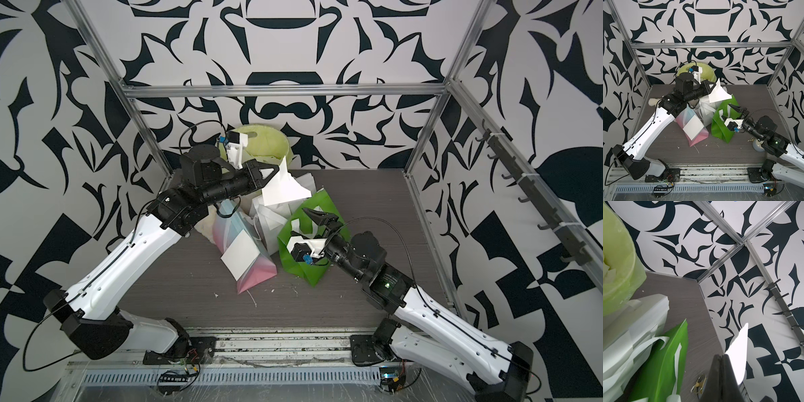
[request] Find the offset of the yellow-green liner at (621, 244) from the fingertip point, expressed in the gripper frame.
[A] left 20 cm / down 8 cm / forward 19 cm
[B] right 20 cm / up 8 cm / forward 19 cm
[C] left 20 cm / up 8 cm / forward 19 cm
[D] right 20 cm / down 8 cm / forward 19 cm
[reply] [C] left 20 cm / up 8 cm / forward 19 cm
